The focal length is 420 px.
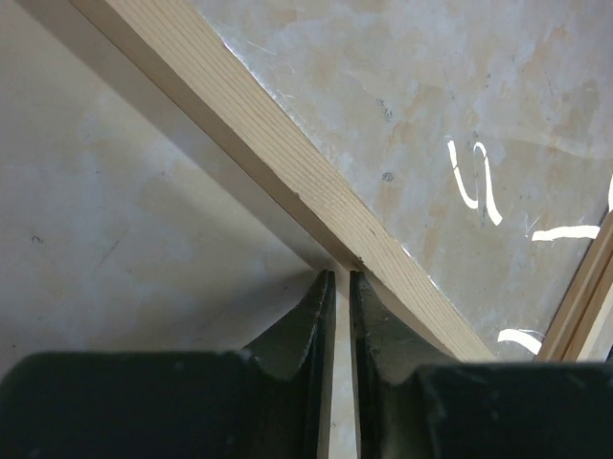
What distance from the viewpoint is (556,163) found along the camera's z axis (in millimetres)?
232

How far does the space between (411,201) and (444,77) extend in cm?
5.6

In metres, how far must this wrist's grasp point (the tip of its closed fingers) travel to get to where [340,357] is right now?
0.036

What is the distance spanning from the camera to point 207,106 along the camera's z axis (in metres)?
0.109

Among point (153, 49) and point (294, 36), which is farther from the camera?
point (294, 36)

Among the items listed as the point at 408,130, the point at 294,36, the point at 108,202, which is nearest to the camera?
the point at 108,202

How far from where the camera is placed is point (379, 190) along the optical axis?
16.2cm

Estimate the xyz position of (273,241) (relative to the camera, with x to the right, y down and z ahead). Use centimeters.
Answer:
(-1.1, 0.4, 14.0)

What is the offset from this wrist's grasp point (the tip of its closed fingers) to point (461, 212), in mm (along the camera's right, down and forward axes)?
(60, -27, 42)

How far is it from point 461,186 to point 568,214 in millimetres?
112

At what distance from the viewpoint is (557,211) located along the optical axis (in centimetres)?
24.0

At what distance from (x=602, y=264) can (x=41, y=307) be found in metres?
0.319

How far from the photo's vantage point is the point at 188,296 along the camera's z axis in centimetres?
12.8

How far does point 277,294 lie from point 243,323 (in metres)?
0.015

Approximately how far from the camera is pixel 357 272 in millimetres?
145

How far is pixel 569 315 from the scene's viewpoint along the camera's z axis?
10.15 inches

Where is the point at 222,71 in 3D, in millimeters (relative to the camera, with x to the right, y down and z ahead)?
(-22, -41, 110)

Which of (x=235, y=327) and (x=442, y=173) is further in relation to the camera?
(x=442, y=173)

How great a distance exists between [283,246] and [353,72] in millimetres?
67

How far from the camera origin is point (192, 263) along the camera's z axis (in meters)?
0.127

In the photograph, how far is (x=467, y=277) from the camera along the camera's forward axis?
0.659ft

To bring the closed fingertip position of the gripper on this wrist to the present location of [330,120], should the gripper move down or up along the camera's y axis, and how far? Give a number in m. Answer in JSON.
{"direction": "up", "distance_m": 0.058}

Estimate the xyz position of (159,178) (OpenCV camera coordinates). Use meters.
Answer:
(-0.041, -0.014, 0.119)

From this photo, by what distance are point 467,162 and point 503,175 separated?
31mm

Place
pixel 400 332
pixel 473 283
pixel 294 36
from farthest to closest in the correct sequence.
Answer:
pixel 473 283, pixel 294 36, pixel 400 332

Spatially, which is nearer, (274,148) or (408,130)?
(274,148)

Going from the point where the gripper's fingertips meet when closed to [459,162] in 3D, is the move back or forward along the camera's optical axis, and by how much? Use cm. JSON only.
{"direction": "forward", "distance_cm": 3.7}
